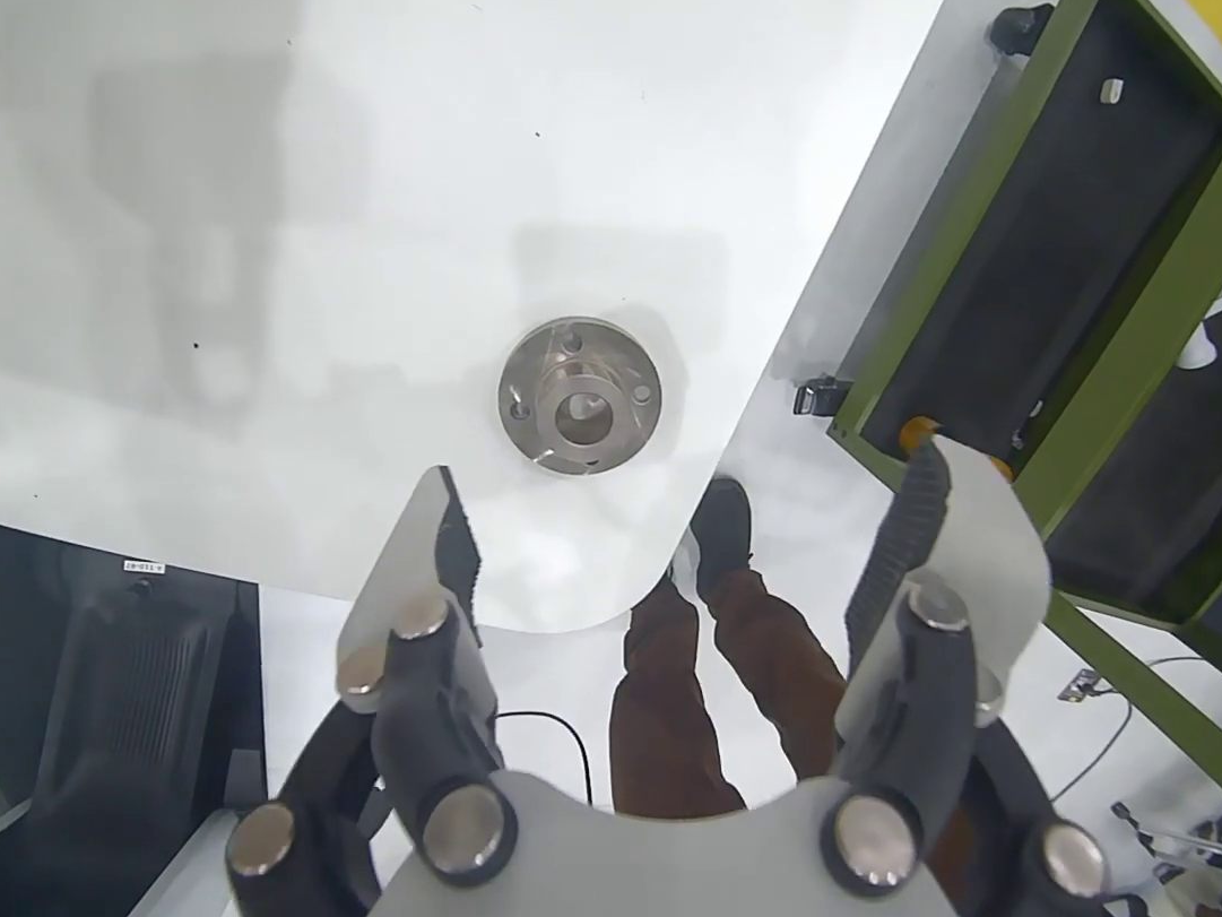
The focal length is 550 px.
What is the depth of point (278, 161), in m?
0.147
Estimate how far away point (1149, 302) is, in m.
0.458
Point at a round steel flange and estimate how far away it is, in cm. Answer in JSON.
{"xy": [579, 395], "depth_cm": 17.6}
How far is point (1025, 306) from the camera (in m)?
0.801
